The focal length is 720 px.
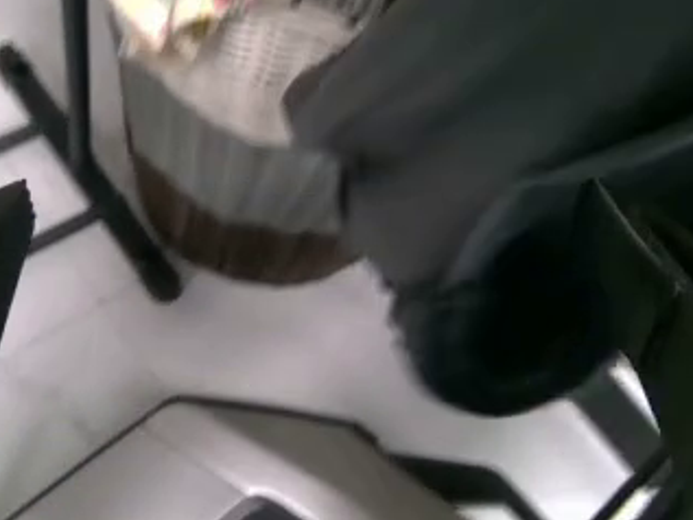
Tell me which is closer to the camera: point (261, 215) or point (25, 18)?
point (261, 215)

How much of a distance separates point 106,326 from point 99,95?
31.3 cm

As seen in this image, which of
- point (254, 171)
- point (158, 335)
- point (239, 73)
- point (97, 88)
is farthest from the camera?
point (97, 88)

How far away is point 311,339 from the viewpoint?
84.6 centimetres

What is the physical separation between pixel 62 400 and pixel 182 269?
200 mm

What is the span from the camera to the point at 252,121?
0.54m

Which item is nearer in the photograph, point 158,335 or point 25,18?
point 158,335

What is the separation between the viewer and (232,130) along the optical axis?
1.811 ft

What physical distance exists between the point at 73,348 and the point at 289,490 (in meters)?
0.35

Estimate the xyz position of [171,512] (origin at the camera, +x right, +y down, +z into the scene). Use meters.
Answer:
(-0.122, 0.175, 0.491)

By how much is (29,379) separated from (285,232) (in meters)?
0.32

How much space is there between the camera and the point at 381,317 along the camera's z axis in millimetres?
887

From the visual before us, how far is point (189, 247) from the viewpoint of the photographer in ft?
2.59

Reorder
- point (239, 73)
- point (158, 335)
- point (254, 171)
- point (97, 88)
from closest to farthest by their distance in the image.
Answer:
point (239, 73)
point (254, 171)
point (158, 335)
point (97, 88)

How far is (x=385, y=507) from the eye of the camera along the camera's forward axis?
20.56 inches

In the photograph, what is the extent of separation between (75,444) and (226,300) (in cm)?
23.1

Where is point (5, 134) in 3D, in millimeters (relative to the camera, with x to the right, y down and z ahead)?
(-418, -154, 818)

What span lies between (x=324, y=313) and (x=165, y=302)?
0.19 m

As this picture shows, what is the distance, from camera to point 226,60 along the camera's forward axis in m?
0.49

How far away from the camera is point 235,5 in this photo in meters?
0.41

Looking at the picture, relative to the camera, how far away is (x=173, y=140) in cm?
62.0

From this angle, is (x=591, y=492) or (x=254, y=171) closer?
(x=254, y=171)

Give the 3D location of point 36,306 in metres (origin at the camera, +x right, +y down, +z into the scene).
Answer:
(-0.343, 0.053, 0.751)
